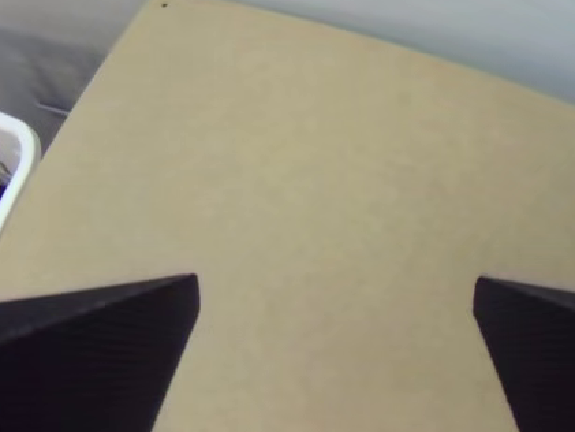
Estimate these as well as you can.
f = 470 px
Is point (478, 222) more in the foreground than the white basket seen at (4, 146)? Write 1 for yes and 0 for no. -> 1
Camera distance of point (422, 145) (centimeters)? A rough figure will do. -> 41 centimeters.
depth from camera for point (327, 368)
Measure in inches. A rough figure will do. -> 13 inches.
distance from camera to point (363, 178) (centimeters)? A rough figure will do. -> 40 centimeters.
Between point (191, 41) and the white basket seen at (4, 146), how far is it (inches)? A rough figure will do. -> 10 inches.
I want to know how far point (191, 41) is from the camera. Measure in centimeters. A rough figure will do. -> 46 centimeters.
